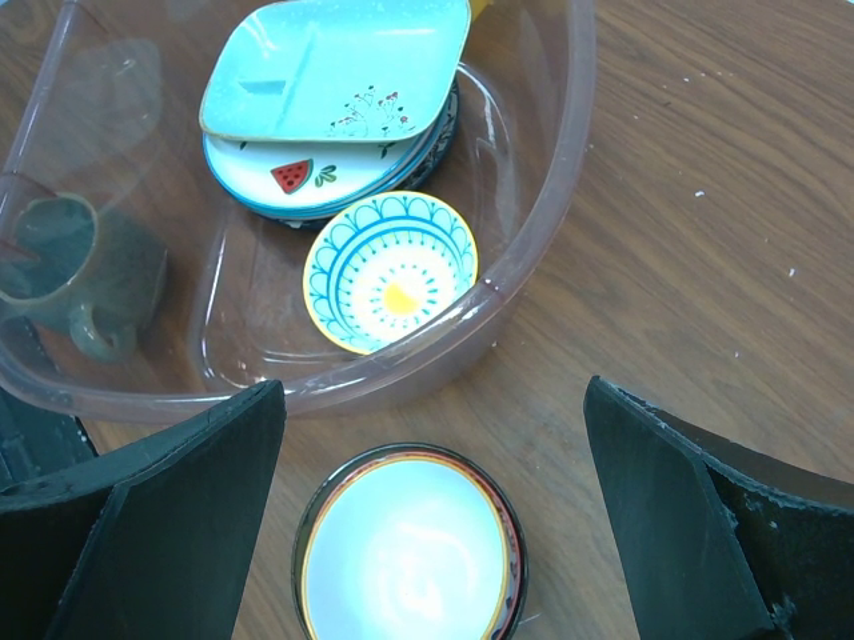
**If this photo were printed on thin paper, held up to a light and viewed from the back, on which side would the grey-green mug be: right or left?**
right

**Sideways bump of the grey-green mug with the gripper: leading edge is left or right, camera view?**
left

